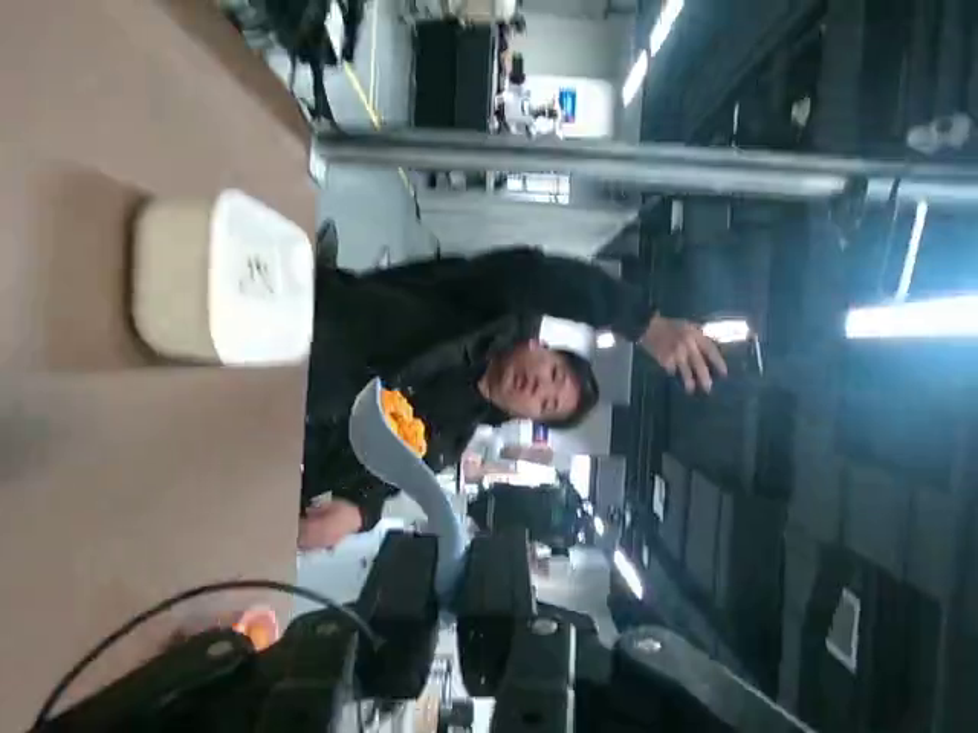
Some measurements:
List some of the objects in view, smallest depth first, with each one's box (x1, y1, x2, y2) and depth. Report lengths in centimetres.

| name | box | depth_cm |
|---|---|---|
| white plastic container | [131, 189, 315, 366] | 39.3 |
| orange bowl | [232, 606, 281, 652] | 52.8 |

